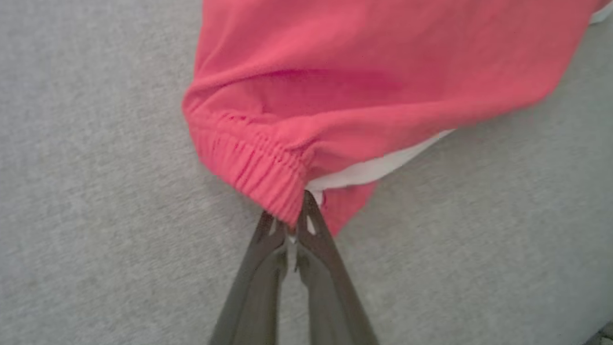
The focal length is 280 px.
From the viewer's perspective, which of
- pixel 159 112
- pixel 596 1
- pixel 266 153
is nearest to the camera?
pixel 266 153

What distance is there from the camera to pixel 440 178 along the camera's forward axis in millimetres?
141

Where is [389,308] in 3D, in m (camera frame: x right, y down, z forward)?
(0.035, 0.058, 0.122)

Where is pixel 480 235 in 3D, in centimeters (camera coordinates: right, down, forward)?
(8.4, 3.0, 13.9)

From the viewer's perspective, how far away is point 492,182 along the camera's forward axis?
14.8 cm

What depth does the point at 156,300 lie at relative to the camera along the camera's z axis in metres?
0.10

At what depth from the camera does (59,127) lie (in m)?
0.11

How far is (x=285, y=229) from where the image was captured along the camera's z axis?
3.31 inches

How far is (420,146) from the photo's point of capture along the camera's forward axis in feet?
0.44

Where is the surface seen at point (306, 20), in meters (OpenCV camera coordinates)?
(0.000, -0.053, 0.097)

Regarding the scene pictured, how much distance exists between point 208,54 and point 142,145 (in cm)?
4.8

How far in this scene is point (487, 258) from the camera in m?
0.14

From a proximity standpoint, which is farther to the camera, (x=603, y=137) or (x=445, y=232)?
(x=603, y=137)

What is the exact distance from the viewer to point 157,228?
10.9 centimetres

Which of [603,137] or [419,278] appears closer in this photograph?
[419,278]

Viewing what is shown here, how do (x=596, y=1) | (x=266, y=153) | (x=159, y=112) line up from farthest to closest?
(x=596, y=1) > (x=159, y=112) > (x=266, y=153)

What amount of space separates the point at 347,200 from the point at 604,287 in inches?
6.28

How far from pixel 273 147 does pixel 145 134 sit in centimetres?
6.6

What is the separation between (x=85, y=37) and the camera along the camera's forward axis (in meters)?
0.13

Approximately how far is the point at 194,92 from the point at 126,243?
0.06 metres

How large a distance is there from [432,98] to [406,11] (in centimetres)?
4.1

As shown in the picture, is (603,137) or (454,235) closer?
(454,235)
